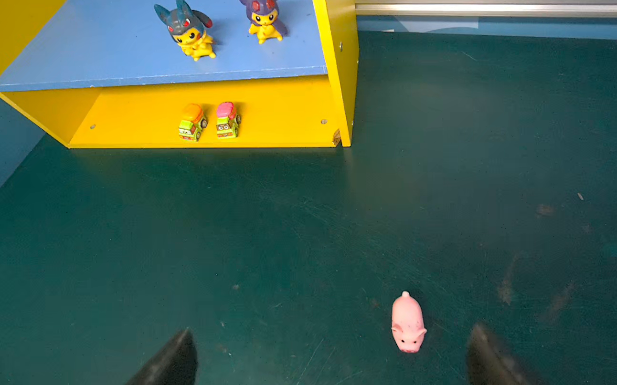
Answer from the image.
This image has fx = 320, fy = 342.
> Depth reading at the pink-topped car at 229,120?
19.4 inches
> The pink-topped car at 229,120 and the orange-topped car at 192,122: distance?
2.4 inches
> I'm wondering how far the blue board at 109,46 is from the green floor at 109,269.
11.6 inches
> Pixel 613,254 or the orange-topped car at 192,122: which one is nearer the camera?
pixel 613,254
